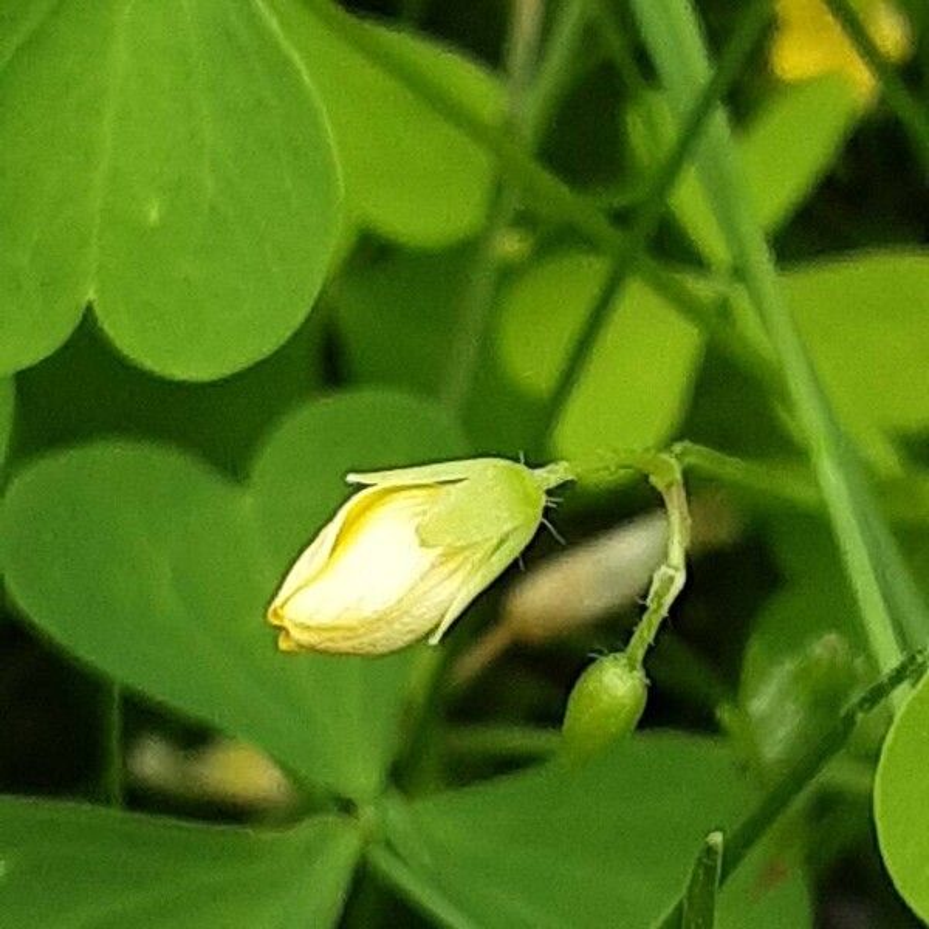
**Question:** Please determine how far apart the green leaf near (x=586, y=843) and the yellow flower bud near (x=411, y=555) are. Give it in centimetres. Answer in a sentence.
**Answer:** The segment joining the green leaf near (x=586, y=843) and the yellow flower bud near (x=411, y=555) has a length of 1.7 centimetres.

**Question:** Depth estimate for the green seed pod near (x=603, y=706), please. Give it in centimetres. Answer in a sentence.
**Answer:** The camera sees the green seed pod near (x=603, y=706) at a depth of 7.5 centimetres.

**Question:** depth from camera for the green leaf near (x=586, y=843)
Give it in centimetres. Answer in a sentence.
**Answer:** The green leaf near (x=586, y=843) sits 8.8 centimetres from the camera.

